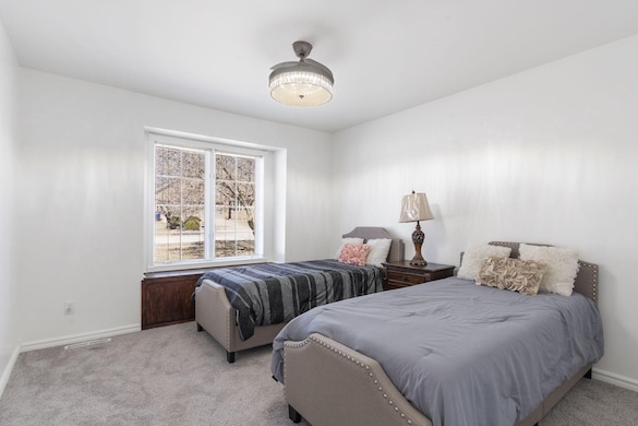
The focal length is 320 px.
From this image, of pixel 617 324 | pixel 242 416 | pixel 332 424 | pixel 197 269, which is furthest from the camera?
pixel 197 269

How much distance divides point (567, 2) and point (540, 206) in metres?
1.52

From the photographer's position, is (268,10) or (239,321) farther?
(239,321)

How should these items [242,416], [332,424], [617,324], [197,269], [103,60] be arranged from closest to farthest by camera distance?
[332,424] → [242,416] → [617,324] → [103,60] → [197,269]

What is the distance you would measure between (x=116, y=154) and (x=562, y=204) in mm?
4250

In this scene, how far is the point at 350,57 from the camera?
272 centimetres

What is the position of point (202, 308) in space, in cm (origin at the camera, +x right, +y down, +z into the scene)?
(-117, 96, 328)

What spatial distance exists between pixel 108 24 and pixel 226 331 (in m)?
2.44

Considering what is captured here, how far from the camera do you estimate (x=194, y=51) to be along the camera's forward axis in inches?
106

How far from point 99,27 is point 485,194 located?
11.5 ft

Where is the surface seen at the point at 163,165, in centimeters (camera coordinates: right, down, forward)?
(-190, -58, 406)

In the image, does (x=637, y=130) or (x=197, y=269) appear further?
(x=197, y=269)

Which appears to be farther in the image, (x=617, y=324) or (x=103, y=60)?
(x=103, y=60)

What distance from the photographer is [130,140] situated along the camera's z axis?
3.55 metres

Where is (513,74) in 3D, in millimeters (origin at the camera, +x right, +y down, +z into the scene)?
(1797, -1272, 2971)

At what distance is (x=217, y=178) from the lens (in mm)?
4441

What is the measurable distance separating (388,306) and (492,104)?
2.33 m

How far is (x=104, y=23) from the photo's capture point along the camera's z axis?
236 centimetres

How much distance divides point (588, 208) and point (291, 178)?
3.40m

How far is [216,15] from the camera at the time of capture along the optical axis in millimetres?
2231

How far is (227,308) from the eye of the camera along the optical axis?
8.99 feet

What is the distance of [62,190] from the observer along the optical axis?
10.5 feet

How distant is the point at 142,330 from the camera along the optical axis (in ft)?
11.5
